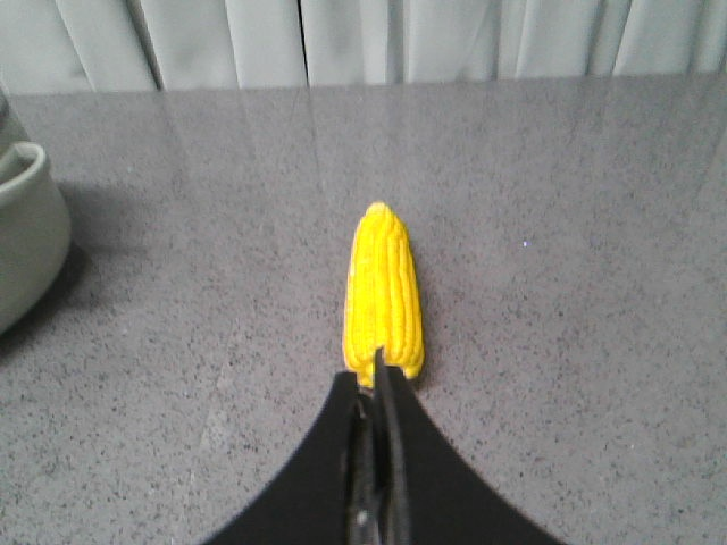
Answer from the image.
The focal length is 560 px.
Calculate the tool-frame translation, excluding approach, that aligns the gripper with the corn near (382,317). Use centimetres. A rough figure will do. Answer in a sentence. The gripper should go 1 cm to the right and 9 cm down.
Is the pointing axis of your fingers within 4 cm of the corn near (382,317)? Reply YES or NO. NO
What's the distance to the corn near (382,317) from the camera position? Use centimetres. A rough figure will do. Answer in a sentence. It's 35 cm away.
